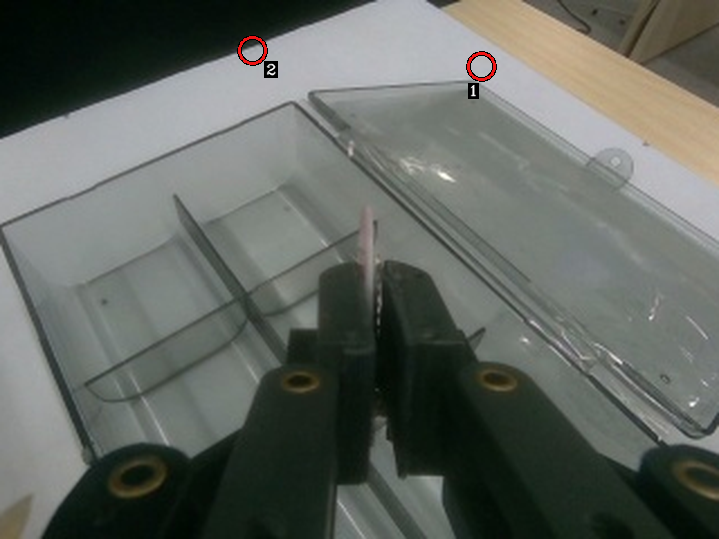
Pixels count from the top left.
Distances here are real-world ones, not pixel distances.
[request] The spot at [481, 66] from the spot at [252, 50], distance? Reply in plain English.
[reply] Looks like 144 mm.
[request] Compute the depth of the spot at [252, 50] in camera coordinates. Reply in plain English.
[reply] Close to 305 mm.
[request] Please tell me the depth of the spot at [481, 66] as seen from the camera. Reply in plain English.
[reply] Depth: 307 mm.
